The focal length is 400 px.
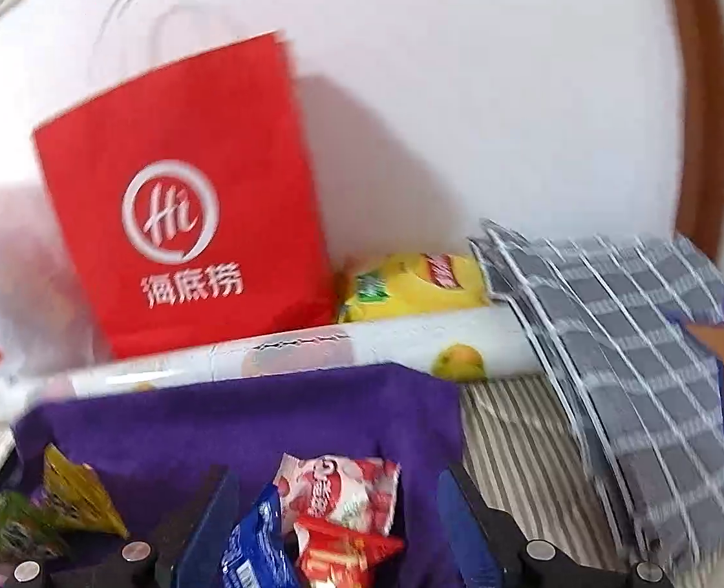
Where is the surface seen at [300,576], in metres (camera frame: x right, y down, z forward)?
(-0.026, 0.123, 0.141)

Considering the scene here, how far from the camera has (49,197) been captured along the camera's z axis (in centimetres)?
26.1

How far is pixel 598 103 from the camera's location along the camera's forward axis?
1.142 feet

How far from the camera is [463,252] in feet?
1.408

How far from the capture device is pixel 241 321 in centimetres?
32.4

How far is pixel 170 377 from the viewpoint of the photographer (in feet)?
0.912

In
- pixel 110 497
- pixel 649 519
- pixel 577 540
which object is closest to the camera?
pixel 649 519

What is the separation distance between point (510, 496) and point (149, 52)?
48.3cm

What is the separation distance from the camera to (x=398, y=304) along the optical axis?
1.118 ft

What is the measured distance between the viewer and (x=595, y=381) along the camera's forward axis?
20.0 centimetres

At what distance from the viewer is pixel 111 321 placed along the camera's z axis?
0.325m

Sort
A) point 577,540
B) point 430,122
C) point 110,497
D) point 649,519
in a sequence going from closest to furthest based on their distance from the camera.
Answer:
point 649,519
point 577,540
point 110,497
point 430,122

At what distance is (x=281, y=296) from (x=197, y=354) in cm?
8.1

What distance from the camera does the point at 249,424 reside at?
26.7cm

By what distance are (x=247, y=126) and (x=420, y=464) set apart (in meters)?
0.242

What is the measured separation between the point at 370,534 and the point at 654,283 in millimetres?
342

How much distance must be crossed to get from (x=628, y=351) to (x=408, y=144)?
0.891ft

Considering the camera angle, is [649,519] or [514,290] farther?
[514,290]

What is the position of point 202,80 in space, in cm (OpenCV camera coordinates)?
(-10.6, -15.5, 23.3)

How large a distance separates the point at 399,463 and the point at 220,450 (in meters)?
0.129

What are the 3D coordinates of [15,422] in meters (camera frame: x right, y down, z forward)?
(-0.307, 0.096, 0.238)

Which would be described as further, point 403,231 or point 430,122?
point 403,231

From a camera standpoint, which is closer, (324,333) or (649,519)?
(649,519)
